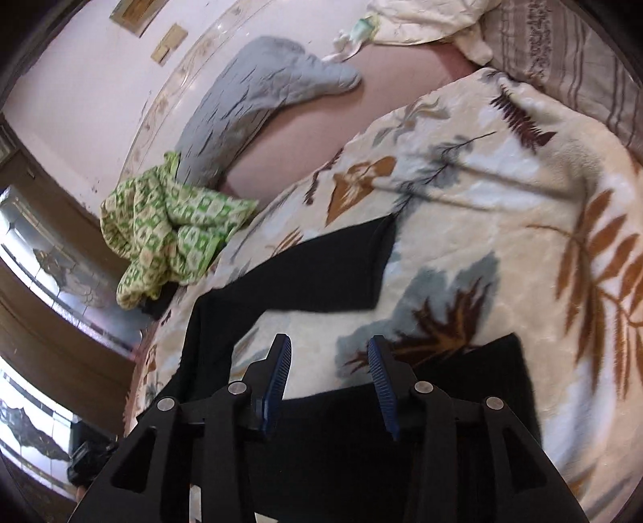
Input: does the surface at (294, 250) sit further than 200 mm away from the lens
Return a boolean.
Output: true
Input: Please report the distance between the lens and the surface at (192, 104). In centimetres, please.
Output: 65.0 cm
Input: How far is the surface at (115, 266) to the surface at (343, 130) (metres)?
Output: 1.348 m
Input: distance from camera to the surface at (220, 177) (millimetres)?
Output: 619 mm
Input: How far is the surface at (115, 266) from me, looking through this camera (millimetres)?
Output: 1001 mm
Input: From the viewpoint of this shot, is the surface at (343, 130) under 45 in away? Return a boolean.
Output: true
